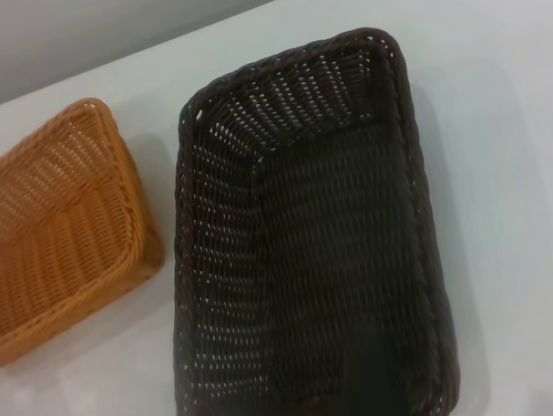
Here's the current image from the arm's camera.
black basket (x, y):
x=304, y=244
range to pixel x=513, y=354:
41.2 cm
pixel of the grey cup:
No grey cup visible
